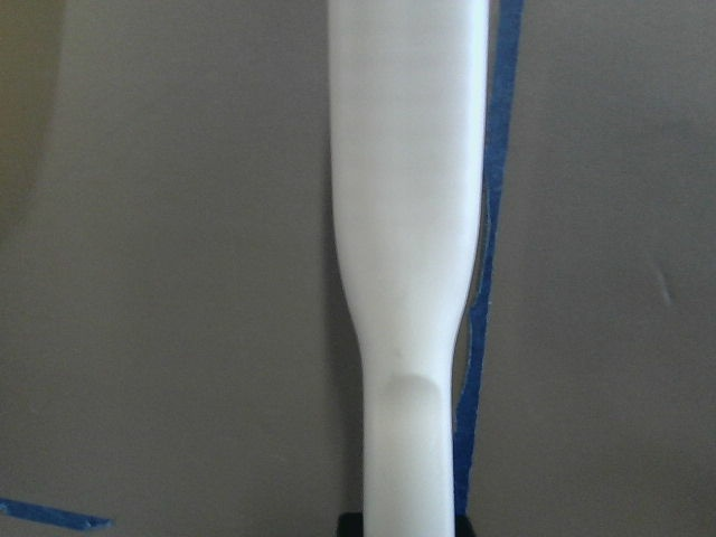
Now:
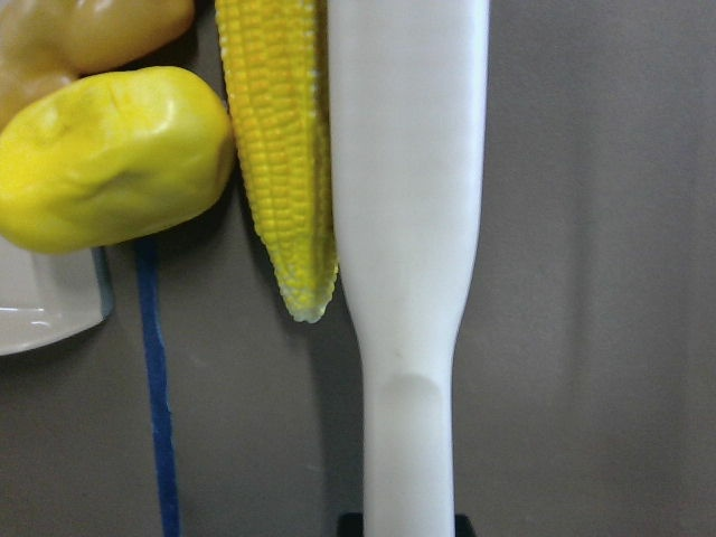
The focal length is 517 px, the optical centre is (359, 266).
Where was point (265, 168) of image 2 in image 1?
out of view
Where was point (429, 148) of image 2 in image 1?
moved
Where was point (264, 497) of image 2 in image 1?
out of view
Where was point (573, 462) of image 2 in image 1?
[63, 365]
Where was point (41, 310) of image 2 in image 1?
out of view
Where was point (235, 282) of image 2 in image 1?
out of view
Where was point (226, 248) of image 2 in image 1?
out of view
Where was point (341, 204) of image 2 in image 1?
moved
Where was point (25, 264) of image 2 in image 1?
out of view
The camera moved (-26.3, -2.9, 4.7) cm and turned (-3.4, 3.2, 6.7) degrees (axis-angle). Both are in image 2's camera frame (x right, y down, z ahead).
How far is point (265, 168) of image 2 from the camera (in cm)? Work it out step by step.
In image 1: out of view, so can't triangulate
Depth ≈ 16.0 cm
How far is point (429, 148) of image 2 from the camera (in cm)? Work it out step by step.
In image 1: it moved, so can't triangulate
Depth ≈ 11.2 cm
